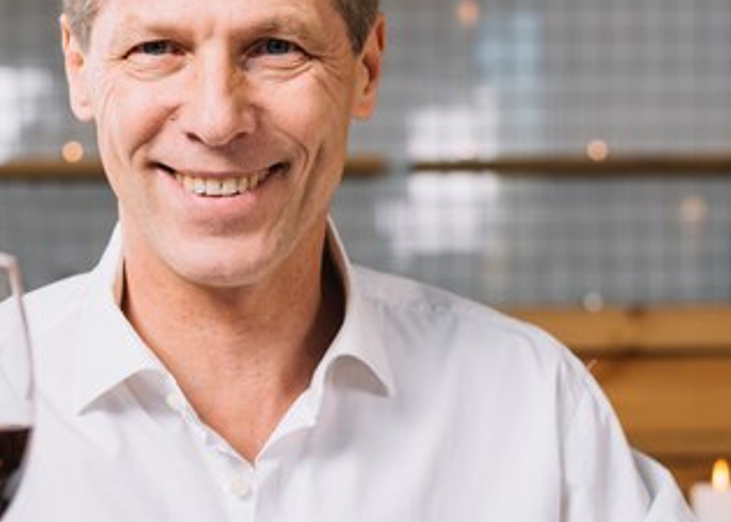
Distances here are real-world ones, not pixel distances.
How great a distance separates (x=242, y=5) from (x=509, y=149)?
13.2ft

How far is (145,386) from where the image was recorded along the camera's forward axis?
1.34 meters

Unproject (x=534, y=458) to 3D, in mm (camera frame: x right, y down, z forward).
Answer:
(133, 155, 1390)

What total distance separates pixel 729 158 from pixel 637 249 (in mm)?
372

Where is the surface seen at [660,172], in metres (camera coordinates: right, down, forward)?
(0.86, -0.26, 5.20)

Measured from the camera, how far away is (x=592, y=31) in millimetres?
5242

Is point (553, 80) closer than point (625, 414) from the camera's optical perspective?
No

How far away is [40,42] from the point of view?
200 inches

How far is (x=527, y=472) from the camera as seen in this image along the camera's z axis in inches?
54.4

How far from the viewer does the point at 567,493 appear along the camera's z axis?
1393mm

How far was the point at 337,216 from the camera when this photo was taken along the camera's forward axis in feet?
16.8

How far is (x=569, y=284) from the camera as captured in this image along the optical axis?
5213 millimetres

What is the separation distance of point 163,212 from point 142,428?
166 mm

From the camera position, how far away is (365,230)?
16.9ft

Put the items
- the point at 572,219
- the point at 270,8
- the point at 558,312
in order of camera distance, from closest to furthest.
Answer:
the point at 270,8
the point at 558,312
the point at 572,219

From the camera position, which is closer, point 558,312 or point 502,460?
point 502,460

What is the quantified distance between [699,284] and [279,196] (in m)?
4.05

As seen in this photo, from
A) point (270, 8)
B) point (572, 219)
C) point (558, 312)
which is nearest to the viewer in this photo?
point (270, 8)

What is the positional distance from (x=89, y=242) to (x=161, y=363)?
3766 millimetres

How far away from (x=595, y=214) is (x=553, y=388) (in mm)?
3823

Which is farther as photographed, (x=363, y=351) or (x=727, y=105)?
(x=727, y=105)

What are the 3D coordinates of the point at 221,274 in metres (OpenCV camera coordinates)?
(-0.11, 0.01, 1.32)

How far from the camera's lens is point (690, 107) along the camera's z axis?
17.3ft
